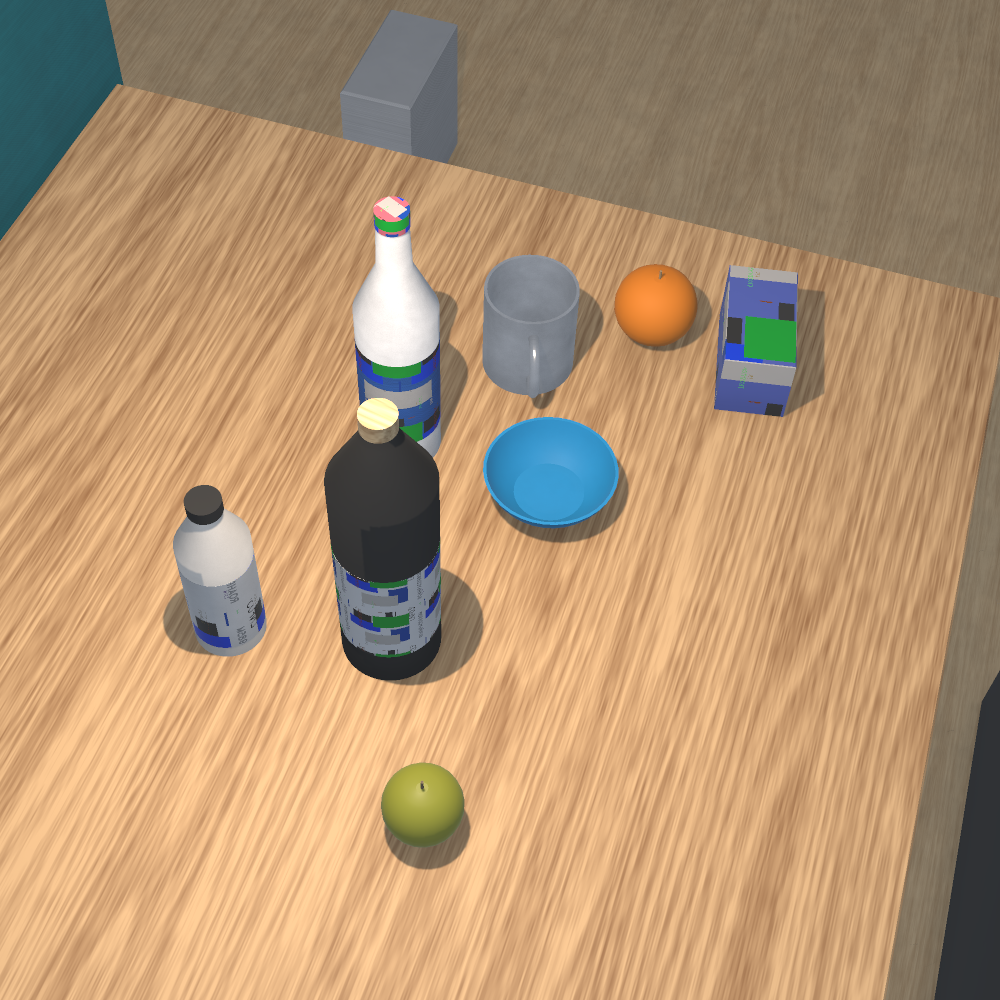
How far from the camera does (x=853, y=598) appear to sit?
54.85 inches

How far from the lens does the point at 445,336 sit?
1.570m

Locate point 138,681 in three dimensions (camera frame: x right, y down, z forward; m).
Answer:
(-0.312, 0.157, 1.325)

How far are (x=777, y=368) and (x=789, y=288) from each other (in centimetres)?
10.4

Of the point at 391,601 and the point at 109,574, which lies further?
the point at 109,574

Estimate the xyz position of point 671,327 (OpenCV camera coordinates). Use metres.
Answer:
(0.170, -0.171, 1.519)

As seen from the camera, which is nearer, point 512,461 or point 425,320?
point 425,320

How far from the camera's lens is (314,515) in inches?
56.42

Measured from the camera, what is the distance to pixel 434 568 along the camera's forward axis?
1235 mm

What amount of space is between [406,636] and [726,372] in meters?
0.427

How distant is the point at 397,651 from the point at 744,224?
5.658 ft

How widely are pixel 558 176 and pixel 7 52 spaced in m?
1.460

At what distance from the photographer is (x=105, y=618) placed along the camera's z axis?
136.1 cm

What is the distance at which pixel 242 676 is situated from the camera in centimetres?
133.0

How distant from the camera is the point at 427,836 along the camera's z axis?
120.3cm

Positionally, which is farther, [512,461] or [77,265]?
[77,265]

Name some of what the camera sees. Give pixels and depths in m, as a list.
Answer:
- bowl [550, 472]: 1.465 m
- bottle [385, 546]: 1.166 m

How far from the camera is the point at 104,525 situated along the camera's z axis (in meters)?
1.420
